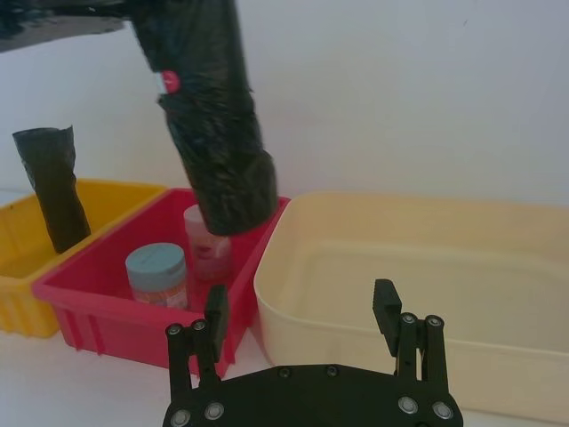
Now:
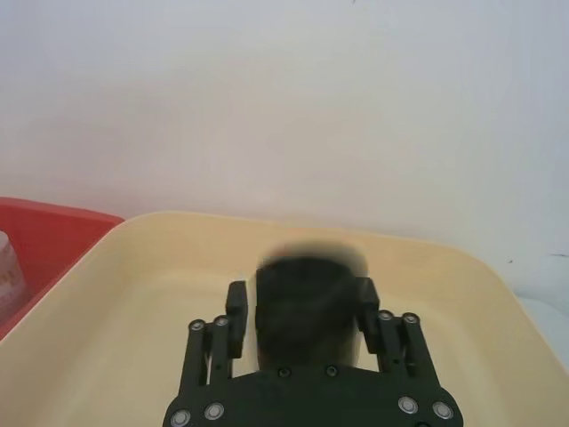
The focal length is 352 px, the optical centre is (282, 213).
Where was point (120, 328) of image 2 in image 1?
[296, 278]
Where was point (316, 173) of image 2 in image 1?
[435, 156]
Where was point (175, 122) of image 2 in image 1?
[320, 125]
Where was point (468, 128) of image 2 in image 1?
[568, 107]
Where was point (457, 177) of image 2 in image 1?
[559, 150]
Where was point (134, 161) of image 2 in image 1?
[283, 159]
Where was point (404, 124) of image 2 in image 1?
[510, 110]
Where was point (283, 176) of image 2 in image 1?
[406, 161]
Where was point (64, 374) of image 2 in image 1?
[275, 299]
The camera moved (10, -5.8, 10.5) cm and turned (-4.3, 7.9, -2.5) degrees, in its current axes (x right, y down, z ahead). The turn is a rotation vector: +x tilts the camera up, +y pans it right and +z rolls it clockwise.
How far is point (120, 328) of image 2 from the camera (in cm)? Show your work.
Match in image 1: (296, 278)
Lens distortion: small
Corrected for the turn = (296, 278) rotated by (4.3, -7.9, 2.5) degrees = (245, 251)
Shift in x = 245 − 120 = 125 px
Pixels from centre = 245 − 282 = -37 px
Depth = (focal length × move right − pixels from centre × move ahead) / shift = (352 × 10 − (-37) × 10.5) / 125 = (3520 − (-388.5)) / 125 = 3908.5 / 125 = 31.3 cm
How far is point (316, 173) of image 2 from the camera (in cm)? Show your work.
Match in image 1: (435, 156)
Lens distortion: small
Corrected for the turn = (435, 156) rotated by (4.3, -7.9, 2.5) degrees = (385, 137)
Shift in x = 385 − 316 = 69 px
Pixels from centre = 385 − 282 = 103 px
Depth = (focal length × move right − pixels from centre × move ahead) / shift = (352 × 10 − 103 × 10.5) / 69 = (3520 − 1081.5) / 69 = 2438.5 / 69 = 35.3 cm
